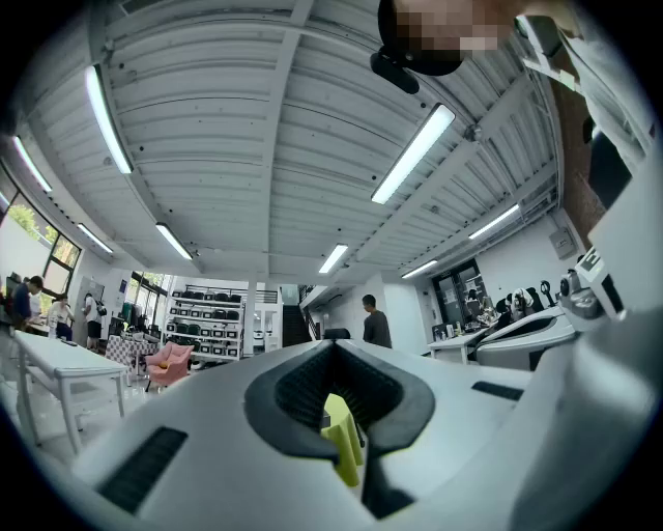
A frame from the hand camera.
Question: Please verify whether the lens is less than 440 centimetres from the spot at pixel x=370, y=243.
[a] Yes
[b] No
Answer: a

Question: Less than 300 centimetres from the camera: is that where the spot at pixel x=362, y=203 is?
[a] Yes
[b] No
Answer: a

Question: At what distance from the camera does the spot at pixel x=444, y=343 appear?
[a] 106 centimetres
[b] 178 centimetres
[c] 299 centimetres
Answer: b

Question: Tell me the distance from the camera to the spot at pixel x=233, y=168.
[a] 363 centimetres
[b] 148 centimetres
[c] 232 centimetres
Answer: b

